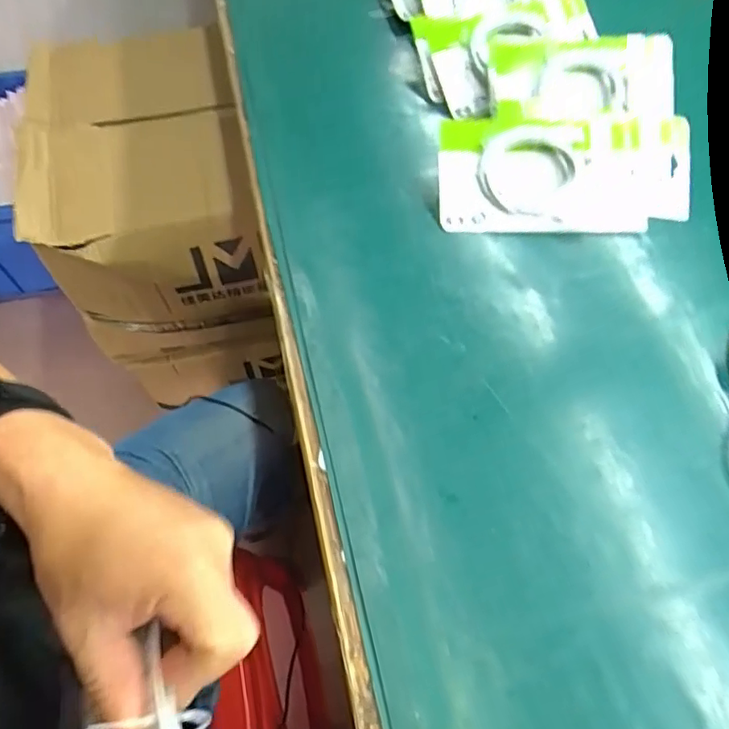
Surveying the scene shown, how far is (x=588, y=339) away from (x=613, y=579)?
0.175 metres

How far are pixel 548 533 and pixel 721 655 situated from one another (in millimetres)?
111

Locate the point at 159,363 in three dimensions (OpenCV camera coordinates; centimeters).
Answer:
(-35.4, -0.2, 93.5)

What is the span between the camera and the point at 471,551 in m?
0.335

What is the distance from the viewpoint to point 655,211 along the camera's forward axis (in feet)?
1.589

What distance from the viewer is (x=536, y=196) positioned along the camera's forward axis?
1.541 ft

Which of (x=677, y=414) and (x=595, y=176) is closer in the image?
(x=677, y=414)

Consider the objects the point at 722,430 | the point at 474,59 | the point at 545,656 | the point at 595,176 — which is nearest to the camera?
the point at 545,656

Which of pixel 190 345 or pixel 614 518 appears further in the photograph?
pixel 190 345

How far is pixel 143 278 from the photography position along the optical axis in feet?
2.365

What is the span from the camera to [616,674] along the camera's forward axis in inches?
11.97

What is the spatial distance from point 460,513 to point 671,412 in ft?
0.576

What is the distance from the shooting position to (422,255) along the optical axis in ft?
1.490

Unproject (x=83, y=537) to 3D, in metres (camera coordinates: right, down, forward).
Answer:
(-0.123, 0.076, 0.237)

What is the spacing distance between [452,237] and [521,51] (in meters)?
0.229

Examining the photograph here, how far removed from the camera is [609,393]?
0.391 metres

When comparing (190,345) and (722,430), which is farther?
(190,345)

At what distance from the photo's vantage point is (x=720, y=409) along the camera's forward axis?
0.391 metres

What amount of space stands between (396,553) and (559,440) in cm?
13.7

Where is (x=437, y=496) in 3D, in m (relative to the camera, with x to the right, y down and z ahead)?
(0.047, 0.085, 0.350)

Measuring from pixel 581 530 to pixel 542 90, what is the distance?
1.343 feet

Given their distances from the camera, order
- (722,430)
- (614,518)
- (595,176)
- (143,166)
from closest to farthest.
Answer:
(614,518) → (722,430) → (595,176) → (143,166)

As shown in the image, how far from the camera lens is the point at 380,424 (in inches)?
14.85
